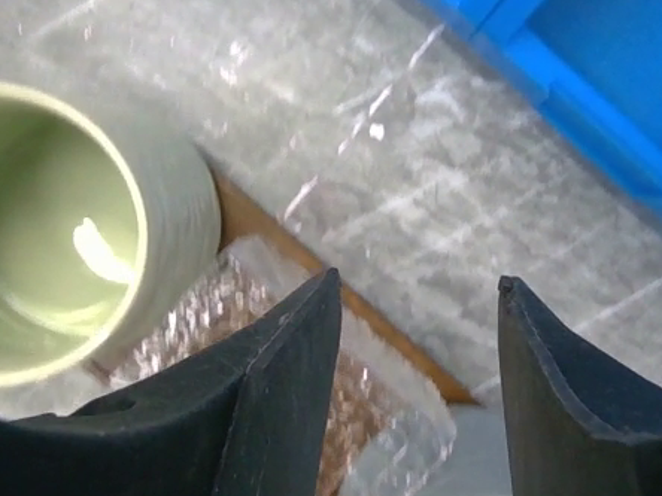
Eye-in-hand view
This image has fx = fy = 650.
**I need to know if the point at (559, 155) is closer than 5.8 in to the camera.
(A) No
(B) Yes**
(A) No

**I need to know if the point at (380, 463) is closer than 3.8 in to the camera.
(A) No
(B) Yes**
(A) No

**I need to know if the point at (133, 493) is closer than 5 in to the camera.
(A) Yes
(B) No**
(A) Yes

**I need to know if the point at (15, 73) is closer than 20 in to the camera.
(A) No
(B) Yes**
(B) Yes

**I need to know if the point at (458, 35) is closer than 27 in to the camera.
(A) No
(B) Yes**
(B) Yes

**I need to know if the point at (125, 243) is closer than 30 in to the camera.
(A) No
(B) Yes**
(B) Yes

